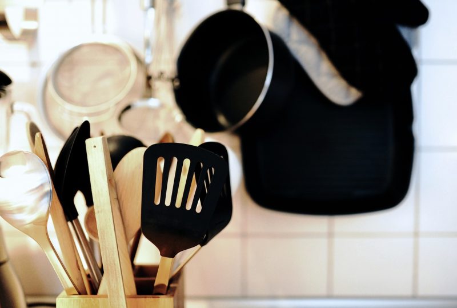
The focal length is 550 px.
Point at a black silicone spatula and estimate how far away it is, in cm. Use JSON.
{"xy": [75, 183], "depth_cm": 65.6}
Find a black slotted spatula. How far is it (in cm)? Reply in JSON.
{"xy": [174, 215], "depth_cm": 61.4}
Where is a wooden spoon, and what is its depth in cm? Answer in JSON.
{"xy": [59, 218], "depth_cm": 64.4}
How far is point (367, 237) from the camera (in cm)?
91.5
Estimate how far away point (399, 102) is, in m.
0.880
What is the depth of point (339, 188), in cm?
87.7
